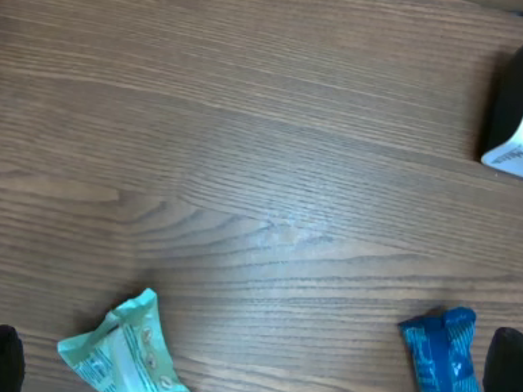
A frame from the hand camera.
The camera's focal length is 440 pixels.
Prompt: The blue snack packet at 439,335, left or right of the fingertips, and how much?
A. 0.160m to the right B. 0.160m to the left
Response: A

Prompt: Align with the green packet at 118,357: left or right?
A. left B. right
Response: A

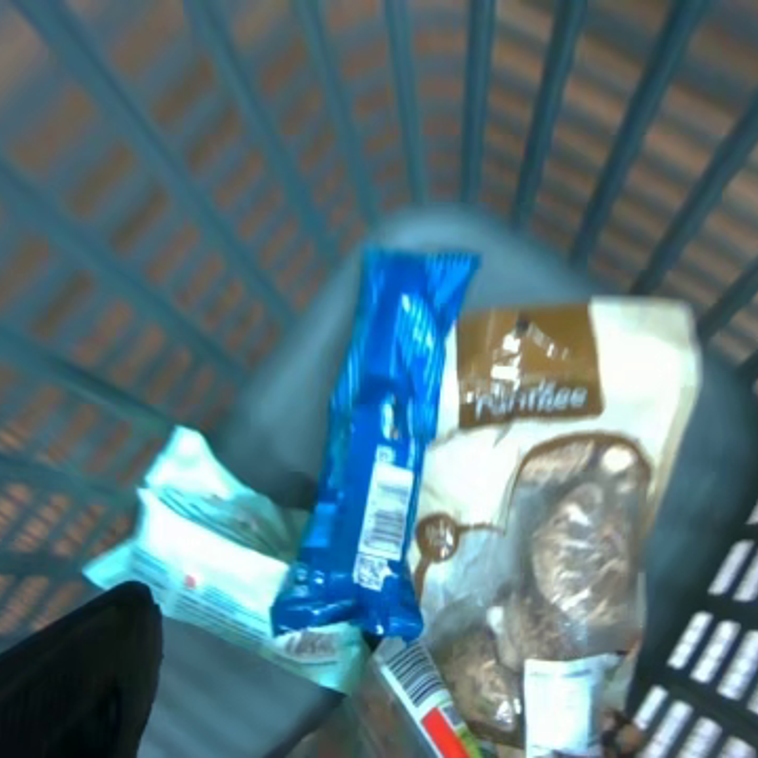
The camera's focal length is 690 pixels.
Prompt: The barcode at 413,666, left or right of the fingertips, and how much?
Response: 0.017m to the left

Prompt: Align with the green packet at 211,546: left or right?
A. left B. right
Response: A

